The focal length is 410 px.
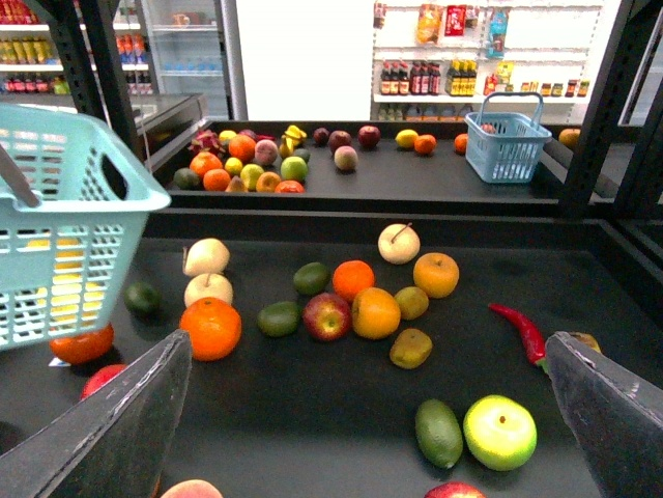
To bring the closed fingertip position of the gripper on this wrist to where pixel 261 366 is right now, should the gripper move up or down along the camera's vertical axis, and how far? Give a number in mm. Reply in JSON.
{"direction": "down", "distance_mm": 157}

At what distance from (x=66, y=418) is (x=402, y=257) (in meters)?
0.867

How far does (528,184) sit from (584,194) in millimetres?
378

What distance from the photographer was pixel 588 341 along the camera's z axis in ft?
2.058

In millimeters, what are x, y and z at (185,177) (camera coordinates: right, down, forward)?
(-467, -244, 1316)

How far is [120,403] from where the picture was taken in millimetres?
73

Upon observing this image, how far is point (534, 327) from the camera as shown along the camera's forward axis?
70.4 centimetres

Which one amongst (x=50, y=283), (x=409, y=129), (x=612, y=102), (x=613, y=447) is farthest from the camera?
(x=409, y=129)

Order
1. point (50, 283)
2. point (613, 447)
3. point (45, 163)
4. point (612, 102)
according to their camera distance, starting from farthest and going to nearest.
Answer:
point (612, 102) > point (45, 163) > point (50, 283) > point (613, 447)

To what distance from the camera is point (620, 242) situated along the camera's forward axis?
86.8 centimetres

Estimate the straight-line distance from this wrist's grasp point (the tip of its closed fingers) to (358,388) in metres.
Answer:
0.553

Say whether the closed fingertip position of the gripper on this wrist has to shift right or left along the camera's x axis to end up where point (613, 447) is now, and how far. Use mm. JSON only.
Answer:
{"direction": "right", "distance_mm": 47}

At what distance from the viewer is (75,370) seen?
66.2 cm

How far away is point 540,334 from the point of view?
696 millimetres

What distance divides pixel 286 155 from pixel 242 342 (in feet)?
3.133

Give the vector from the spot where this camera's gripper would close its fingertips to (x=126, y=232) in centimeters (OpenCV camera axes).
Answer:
(-23.6, -4.6, 35.7)

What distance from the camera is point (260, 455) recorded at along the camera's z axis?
1.760ft

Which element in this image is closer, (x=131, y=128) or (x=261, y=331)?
(x=261, y=331)

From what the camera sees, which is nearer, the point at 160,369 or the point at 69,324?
the point at 160,369

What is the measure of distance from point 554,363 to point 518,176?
4.760ft

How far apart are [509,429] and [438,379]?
0.150 m

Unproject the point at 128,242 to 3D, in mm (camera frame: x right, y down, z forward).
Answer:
(-231, -14, 468)

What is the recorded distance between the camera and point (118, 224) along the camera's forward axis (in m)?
0.445

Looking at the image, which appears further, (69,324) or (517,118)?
(517,118)

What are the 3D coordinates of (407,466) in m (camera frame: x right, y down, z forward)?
(0.096, 0.269, 0.520)

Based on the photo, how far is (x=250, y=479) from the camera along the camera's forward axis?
50.9 cm

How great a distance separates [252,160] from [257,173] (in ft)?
0.889
